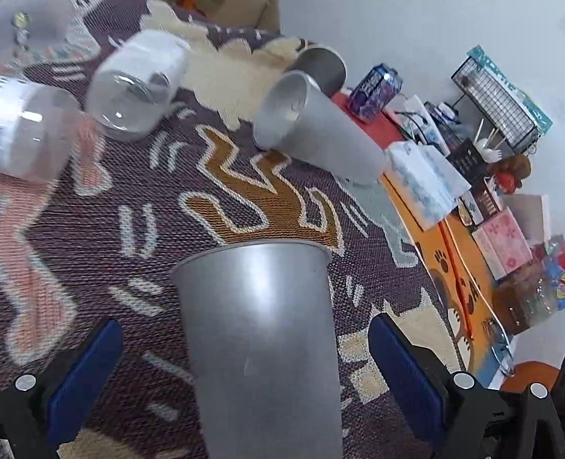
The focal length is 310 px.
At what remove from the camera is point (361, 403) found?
214 millimetres

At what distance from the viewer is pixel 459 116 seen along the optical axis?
0.808 metres

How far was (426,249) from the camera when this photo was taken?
42.7 centimetres

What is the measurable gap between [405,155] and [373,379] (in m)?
0.336

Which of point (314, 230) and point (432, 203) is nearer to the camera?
point (314, 230)

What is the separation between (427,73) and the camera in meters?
0.878

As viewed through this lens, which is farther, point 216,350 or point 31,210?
point 31,210

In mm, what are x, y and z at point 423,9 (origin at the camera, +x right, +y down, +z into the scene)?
(546, -790, 826)

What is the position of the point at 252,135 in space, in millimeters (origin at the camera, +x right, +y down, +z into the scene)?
(-30, -99, 314)

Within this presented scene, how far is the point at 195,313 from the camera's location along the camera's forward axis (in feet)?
0.411

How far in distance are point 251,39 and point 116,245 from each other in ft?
1.239

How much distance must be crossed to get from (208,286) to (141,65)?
0.561 feet

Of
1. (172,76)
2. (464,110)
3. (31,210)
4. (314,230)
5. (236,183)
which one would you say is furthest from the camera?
(464,110)

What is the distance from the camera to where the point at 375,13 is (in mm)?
989

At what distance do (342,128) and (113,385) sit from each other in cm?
29.6

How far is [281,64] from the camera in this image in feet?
1.450

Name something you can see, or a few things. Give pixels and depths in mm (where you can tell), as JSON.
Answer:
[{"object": "clear jar", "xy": [139, 85]}, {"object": "tall grey metal cup", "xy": [269, 372], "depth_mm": 112}, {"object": "frosted container", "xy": [9, 25]}]

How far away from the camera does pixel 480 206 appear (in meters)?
0.679
